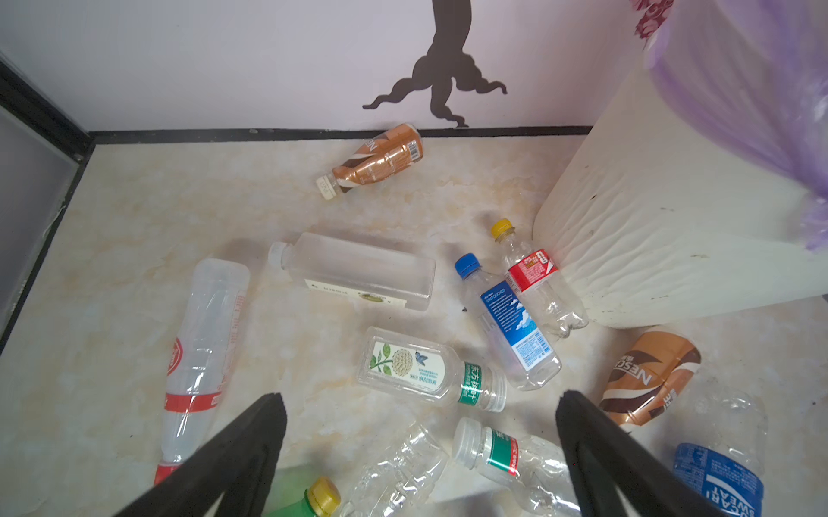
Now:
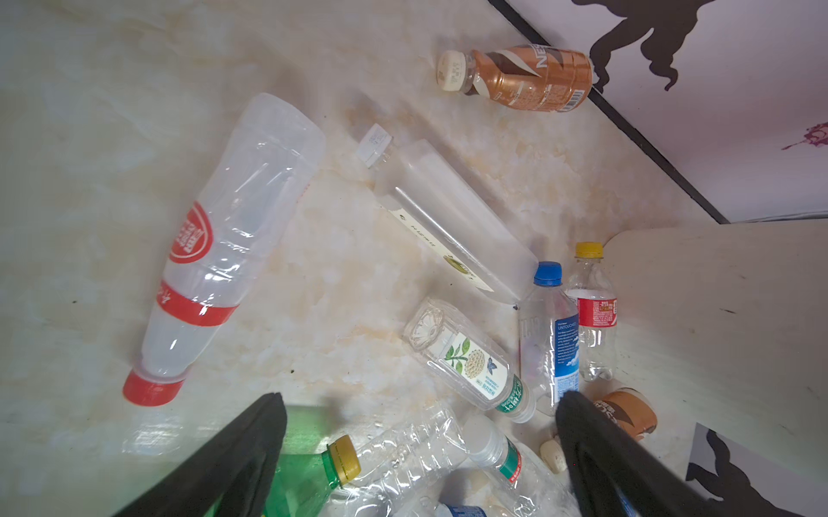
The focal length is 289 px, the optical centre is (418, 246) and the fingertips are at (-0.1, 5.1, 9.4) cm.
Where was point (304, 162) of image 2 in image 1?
[233, 284]
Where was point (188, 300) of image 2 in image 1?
[181, 395]
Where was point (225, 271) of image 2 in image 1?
[198, 368]
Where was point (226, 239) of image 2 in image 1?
[195, 348]
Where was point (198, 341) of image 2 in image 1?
[196, 426]
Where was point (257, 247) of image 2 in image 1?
[217, 346]
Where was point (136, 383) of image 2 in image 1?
[161, 470]
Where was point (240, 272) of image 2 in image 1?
[209, 365]
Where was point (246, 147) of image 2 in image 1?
[195, 292]
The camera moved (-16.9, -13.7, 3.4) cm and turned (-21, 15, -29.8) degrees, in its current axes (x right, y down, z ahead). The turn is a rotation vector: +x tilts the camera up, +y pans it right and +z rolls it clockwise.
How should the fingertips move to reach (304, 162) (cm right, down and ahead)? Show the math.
In image 1: (233, 284)
Lens distortion: small
Corrected for the turn = (233, 284) rotated by (21, -15, 29.8) degrees = (117, 17)
Parallax in x = 117 - 304 = -187 px
Pixels from centre = 117 - 418 = -301 px
Depth = (focal length * move right - pixels from centre * move ahead) / parallax = (289 * (-16.9) - (-301) * 3.4) / (-187) = (-4884.1 - (-1023.4)) / (-187) = -3860.7 / (-187) = 20.6 cm
Right of the camera ≈ -8.1 cm
Down from the camera ≈ -5.6 cm
From the fingertips = (right, down, depth) - fingertips = (-8.1, -5.6, 20.6) - (-0.1, 5.1, 9.4) = (-8.0, -10.7, 11.2) cm
Between the fingers? no
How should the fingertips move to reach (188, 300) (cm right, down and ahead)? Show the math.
In image 1: (181, 395)
Lens distortion: small
Corrected for the turn = (181, 395) rotated by (21, -15, 29.8) degrees = (2, 117)
Parallax in x = 2 - 188 = -186 px
Pixels from centre = 2 - 418 = -416 px
Depth = (focal length * move right - pixels from centre * move ahead) / parallax = (289 * (-16.9) - (-416) * 3.4) / (-186) = (-4884.1 - (-1414.4)) / (-186) = -3469.7 / (-186) = 18.7 cm
Right of the camera ≈ -14.9 cm
Down from the camera ≈ 3.3 cm
From the fingertips = (right, down, depth) - fingertips = (-14.9, 3.3, 18.7) - (-0.1, 5.1, 9.4) = (-14.8, -1.8, 9.3) cm
Between the fingers? no
